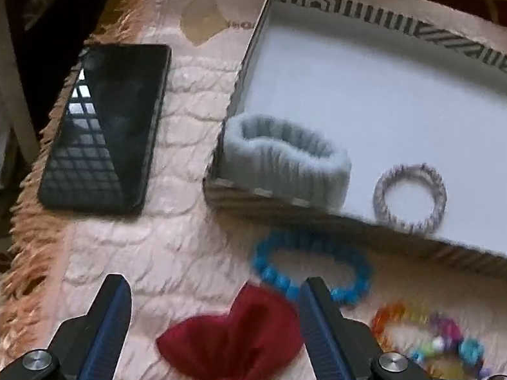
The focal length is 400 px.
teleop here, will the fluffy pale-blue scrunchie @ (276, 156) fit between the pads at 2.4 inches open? yes
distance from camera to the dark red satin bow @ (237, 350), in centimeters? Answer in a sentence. The depth of the dark red satin bow @ (237, 350) is 19.4 centimeters.
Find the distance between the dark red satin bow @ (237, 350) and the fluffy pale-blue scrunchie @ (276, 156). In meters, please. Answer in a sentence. In the real scene, the dark red satin bow @ (237, 350) and the fluffy pale-blue scrunchie @ (276, 156) are separated by 0.108 meters, point to point.
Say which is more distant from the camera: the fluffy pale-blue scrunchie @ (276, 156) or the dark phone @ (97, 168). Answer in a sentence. Measured from the camera, the farther of the fluffy pale-blue scrunchie @ (276, 156) and the dark phone @ (97, 168) is the dark phone.
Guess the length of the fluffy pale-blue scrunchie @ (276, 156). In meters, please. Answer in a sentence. The estimate for the length of the fluffy pale-blue scrunchie @ (276, 156) is 0.073 meters.
